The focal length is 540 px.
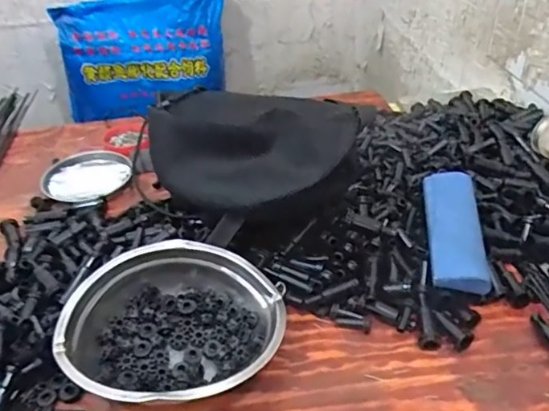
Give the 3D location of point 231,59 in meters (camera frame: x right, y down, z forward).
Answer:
(-0.162, -0.548, 2.039)

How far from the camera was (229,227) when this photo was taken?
0.661m

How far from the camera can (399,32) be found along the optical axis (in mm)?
1635

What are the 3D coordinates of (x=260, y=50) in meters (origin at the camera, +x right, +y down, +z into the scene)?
(-0.051, -0.584, 2.046)

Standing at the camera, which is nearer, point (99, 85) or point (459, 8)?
point (459, 8)

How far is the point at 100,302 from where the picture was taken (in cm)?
59.1

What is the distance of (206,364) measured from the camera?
1.875 feet

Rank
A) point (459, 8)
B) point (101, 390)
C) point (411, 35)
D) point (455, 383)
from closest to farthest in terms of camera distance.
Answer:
point (101, 390) < point (455, 383) < point (459, 8) < point (411, 35)

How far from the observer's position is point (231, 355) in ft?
1.891

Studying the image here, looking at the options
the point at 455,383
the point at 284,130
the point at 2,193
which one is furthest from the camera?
the point at 2,193

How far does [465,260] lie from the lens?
1.972ft

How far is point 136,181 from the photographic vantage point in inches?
33.97

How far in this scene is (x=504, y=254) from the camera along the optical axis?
681 millimetres

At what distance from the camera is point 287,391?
0.555m

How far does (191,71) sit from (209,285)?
1217mm

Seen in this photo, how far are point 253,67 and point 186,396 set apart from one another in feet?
5.727

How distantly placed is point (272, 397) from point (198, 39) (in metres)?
1.394

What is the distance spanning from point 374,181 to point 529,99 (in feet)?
1.458

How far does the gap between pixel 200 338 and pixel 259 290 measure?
0.081 meters

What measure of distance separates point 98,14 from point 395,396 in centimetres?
144.0

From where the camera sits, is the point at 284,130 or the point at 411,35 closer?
the point at 284,130

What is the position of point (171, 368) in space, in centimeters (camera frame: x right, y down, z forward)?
(-10.6, 16.8, 56.4)

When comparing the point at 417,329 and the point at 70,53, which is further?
the point at 70,53
